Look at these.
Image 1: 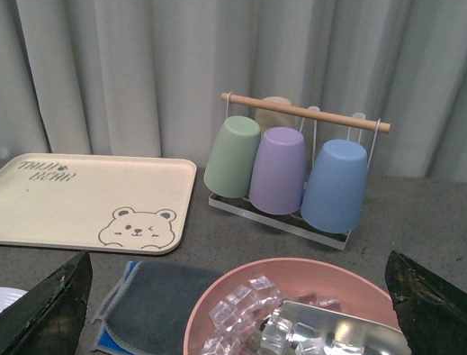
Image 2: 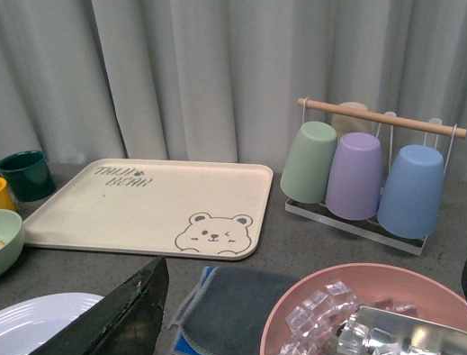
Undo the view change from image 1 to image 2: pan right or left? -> right
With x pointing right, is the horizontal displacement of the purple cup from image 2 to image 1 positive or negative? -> negative
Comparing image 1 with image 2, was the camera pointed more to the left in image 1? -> no
